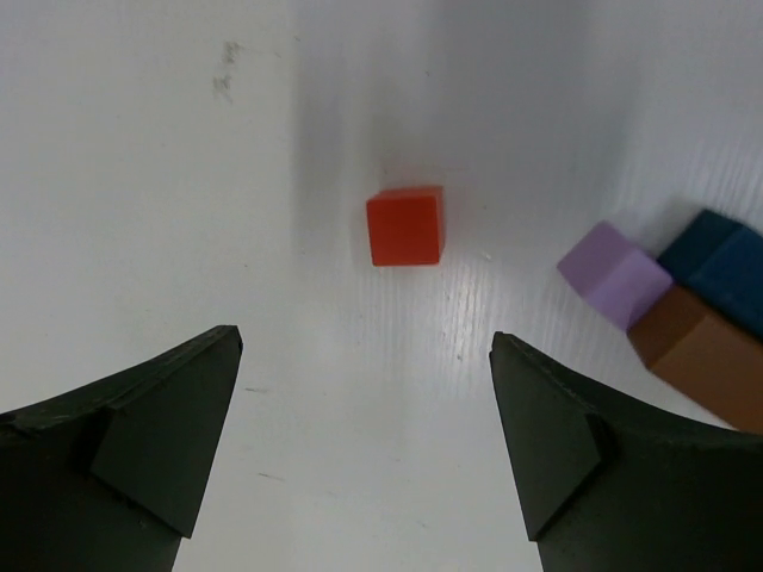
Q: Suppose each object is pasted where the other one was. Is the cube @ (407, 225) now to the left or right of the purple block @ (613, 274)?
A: Right
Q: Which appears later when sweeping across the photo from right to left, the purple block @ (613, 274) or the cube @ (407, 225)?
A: The cube
